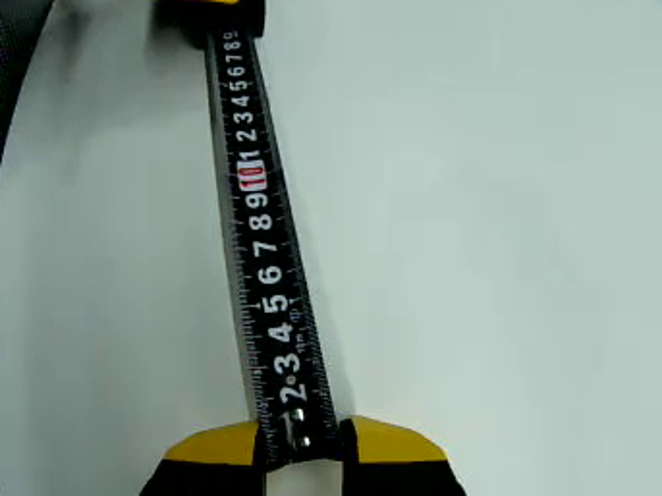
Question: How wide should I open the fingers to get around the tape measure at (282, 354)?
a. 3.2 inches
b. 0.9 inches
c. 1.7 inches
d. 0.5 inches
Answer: b

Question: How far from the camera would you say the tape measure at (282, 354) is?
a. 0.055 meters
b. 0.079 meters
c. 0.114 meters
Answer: c

